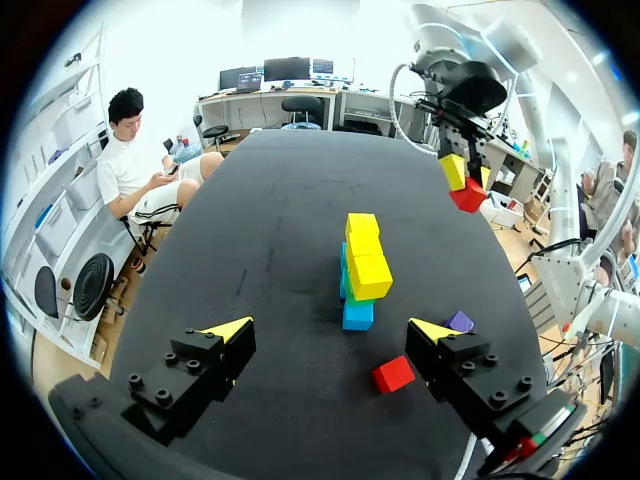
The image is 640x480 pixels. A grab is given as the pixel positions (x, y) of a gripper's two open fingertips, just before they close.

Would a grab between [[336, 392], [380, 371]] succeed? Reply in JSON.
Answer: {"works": false, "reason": "finger_hits_object"}

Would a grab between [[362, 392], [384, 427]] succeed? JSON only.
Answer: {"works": false, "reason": "misses"}

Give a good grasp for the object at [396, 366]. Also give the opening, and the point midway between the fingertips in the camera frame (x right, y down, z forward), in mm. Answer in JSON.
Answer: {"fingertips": [[371, 359], [408, 392]], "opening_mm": 59, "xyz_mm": [65, 143, 189]}

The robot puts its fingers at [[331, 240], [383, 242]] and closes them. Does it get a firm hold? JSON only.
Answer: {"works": true}

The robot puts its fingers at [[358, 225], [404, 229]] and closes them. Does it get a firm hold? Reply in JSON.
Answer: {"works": false, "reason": "slips"}

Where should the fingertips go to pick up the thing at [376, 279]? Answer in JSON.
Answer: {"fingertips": [[326, 258], [393, 270]]}

